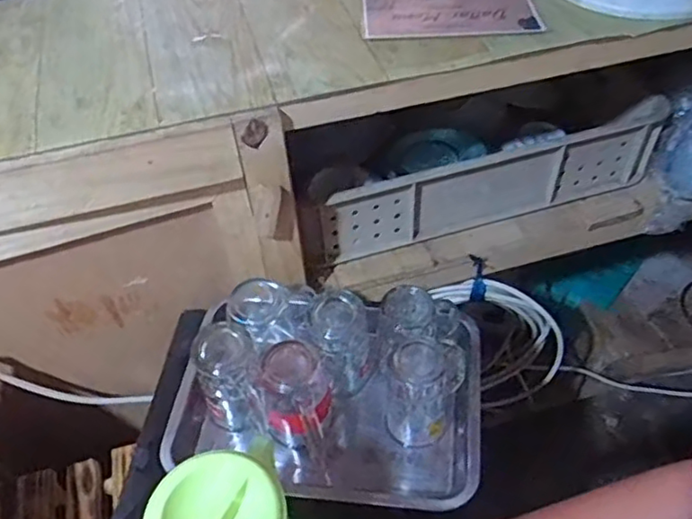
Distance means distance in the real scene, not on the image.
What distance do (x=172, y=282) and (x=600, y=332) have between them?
105.0 cm

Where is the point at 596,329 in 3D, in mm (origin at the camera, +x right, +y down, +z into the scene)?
(587, 163, 1486)

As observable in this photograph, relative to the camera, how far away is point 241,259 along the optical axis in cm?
84.9

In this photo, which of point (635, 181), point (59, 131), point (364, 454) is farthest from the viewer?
point (635, 181)

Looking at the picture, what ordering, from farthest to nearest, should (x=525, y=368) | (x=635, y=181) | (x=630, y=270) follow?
(x=630, y=270)
(x=525, y=368)
(x=635, y=181)

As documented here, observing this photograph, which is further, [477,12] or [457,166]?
[457,166]

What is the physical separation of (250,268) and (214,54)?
28.0 cm

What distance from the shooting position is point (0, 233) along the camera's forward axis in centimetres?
69.7

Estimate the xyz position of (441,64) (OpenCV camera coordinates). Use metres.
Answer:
(0.110, -0.224, 0.726)

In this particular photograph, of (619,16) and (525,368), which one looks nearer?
(619,16)

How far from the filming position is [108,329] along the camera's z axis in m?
0.876

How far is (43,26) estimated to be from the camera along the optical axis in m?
0.814

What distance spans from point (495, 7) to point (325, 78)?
0.255 meters

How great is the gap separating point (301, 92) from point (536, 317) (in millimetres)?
601

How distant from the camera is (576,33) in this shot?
0.761 m

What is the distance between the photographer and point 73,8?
0.844 metres

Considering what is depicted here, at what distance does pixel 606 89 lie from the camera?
3.551ft

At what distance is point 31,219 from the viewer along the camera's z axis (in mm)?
685

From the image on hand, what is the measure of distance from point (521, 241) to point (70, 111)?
67.1 cm

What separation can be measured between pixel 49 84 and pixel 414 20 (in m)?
0.434

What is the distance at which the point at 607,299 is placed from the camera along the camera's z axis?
1559 mm

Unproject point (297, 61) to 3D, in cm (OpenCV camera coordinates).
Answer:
(-5.6, -22.9, 73.3)
